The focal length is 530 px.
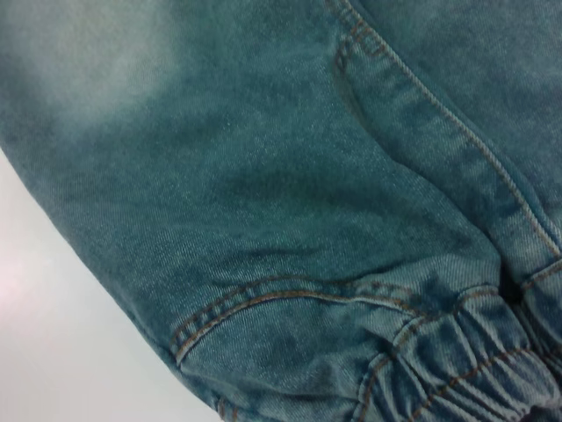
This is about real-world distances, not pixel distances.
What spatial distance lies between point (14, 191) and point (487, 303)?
0.259 m

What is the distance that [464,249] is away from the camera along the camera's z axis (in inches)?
8.32

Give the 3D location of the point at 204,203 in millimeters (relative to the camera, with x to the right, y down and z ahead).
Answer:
(-37, -4, 238)

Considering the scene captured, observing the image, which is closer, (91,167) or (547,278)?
(547,278)

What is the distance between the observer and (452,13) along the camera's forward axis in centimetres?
24.8

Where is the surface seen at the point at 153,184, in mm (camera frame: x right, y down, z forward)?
(-62, -13, 248)

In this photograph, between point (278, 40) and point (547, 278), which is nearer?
point (547, 278)

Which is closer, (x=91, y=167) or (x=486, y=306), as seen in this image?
(x=486, y=306)

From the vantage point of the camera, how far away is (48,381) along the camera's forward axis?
0.266 meters

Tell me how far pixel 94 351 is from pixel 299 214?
12.6cm

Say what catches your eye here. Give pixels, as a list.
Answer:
- elastic band [457, 370]

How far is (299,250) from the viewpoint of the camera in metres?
0.221

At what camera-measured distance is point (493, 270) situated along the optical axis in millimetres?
209

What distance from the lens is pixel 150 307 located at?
222 mm

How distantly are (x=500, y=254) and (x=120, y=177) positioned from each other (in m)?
0.172

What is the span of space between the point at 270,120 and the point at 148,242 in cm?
7.8

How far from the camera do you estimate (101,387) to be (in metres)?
0.258

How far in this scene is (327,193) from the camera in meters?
0.229
